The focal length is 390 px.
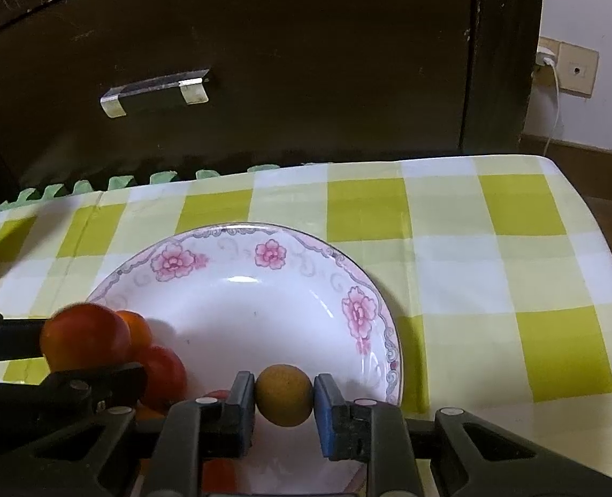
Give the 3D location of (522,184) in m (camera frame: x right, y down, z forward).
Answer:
(0.159, -0.050, 0.260)

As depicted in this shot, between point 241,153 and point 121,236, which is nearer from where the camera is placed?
point 121,236

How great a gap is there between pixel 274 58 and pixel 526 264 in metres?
0.211

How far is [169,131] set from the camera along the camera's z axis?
0.303 meters

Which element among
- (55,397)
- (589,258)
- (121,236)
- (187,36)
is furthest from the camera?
(121,236)

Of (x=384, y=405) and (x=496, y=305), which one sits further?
(x=496, y=305)

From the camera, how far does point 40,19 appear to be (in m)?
0.225

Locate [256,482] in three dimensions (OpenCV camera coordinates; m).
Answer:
(-0.021, 0.104, 0.156)

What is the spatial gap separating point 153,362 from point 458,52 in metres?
0.261

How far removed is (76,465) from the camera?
5.5 centimetres

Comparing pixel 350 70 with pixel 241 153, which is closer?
pixel 350 70

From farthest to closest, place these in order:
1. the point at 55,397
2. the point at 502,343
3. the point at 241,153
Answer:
the point at 241,153, the point at 502,343, the point at 55,397

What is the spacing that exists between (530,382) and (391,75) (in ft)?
0.682

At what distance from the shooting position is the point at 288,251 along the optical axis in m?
0.222

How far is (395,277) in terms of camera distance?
0.231m

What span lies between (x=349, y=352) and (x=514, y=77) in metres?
0.215

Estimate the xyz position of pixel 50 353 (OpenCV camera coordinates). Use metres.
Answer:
(-0.107, 0.042, 0.139)

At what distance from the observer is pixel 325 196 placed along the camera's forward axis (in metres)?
0.282

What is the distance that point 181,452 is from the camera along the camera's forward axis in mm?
67

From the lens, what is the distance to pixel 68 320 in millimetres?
146

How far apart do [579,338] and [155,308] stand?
24.8cm

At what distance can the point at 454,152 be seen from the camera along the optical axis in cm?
28.6

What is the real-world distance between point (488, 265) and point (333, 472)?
15.1cm
